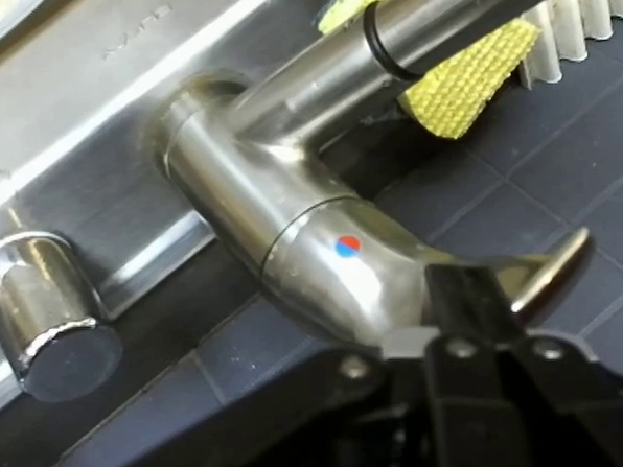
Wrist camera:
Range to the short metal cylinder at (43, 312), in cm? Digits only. 30.4
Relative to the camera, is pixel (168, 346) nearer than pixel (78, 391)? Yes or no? No.
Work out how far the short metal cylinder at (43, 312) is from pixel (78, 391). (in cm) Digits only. 3.6
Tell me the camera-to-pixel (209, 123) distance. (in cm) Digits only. 32.2
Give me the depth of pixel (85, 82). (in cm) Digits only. 34.5
